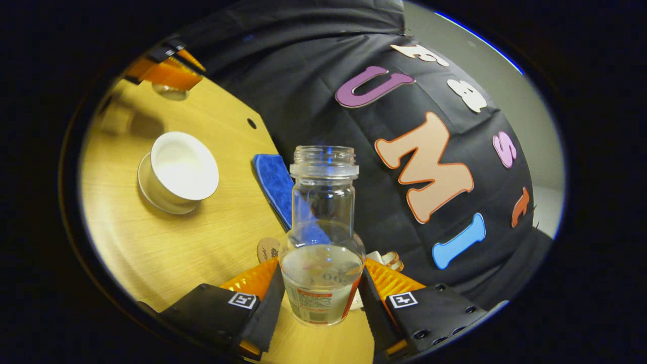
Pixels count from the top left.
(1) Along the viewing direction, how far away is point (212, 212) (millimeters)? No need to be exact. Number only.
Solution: 196
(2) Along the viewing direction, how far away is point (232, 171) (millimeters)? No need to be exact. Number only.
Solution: 298
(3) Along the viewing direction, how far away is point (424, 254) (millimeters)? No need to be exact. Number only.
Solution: 479
